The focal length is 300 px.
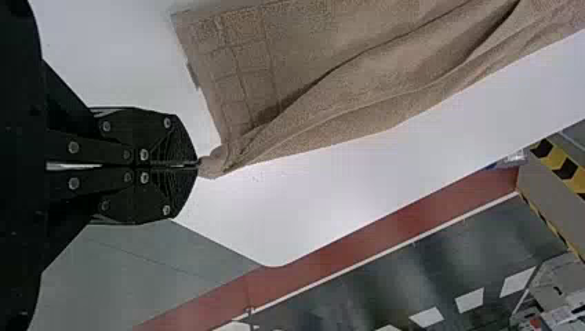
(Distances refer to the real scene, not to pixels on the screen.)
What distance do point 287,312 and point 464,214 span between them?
90.24 inches

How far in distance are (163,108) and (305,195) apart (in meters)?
0.24

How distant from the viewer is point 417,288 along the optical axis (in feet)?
14.27

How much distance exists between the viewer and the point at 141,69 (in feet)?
0.86

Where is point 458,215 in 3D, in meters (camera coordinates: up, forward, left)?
(-0.476, 2.748, -1.492)

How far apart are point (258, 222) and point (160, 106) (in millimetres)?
252

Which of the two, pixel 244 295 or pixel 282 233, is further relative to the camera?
pixel 244 295

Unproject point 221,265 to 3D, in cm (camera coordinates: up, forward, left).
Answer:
(-76.5, 225.6, 57.1)

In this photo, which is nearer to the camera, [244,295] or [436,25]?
[436,25]

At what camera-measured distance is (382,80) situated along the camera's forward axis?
0.31 meters

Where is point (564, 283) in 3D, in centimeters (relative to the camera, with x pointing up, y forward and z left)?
(-213.5, 532.8, -479.5)

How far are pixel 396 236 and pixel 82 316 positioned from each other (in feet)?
8.77

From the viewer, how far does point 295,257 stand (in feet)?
1.97

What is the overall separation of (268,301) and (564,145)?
2.84 meters

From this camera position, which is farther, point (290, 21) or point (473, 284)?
point (473, 284)

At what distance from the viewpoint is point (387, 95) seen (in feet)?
1.08

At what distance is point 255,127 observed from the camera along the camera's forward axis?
329mm

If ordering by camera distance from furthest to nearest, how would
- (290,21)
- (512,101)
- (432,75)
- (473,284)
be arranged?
(473,284)
(512,101)
(432,75)
(290,21)

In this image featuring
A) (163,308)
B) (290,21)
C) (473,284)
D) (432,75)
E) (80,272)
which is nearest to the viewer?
(290,21)

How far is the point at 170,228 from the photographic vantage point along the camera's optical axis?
1.74 m

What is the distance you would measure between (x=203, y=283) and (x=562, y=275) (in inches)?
250.97

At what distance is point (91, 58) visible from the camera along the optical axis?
0.806ft

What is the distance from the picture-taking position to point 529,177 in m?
2.24
